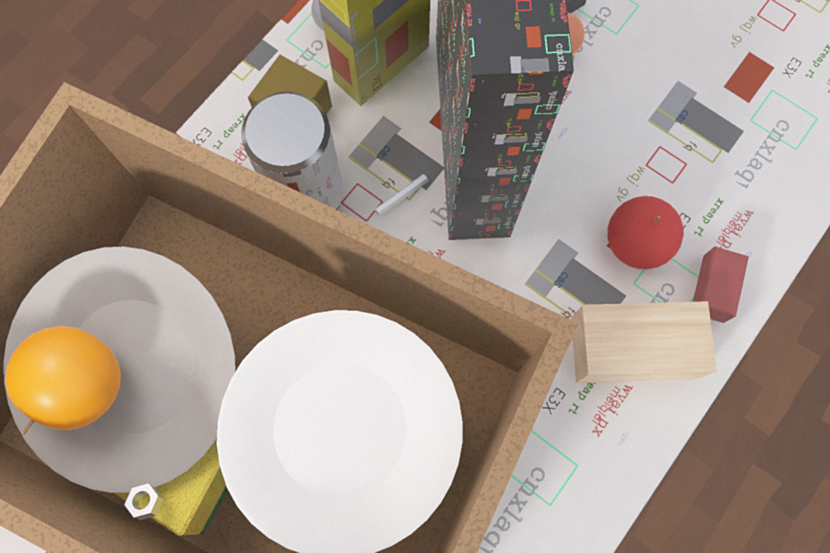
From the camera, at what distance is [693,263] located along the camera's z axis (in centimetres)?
68.1

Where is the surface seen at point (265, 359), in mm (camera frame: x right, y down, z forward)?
(-94, 53, 498)

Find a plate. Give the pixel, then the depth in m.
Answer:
(153, 359), 0.550 m

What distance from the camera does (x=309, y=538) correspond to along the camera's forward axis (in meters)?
0.491

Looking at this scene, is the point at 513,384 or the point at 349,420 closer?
the point at 349,420

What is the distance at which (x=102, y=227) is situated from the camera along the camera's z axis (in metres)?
0.643

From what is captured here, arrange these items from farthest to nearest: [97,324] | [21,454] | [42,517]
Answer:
[21,454]
[97,324]
[42,517]

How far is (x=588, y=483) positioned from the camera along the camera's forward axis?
24.85 inches

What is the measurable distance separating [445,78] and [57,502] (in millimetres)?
417

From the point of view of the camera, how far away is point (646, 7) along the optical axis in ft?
2.455

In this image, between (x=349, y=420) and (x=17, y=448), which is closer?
(x=349, y=420)

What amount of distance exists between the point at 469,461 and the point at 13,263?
370 millimetres

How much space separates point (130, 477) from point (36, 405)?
0.275 ft

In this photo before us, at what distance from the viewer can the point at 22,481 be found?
0.535 meters

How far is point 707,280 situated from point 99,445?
19.05 inches

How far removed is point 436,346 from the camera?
25.88 inches

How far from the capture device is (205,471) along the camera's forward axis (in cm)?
53.7

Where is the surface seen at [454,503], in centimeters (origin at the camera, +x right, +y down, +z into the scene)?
(3.1, 18.0, 62.4)
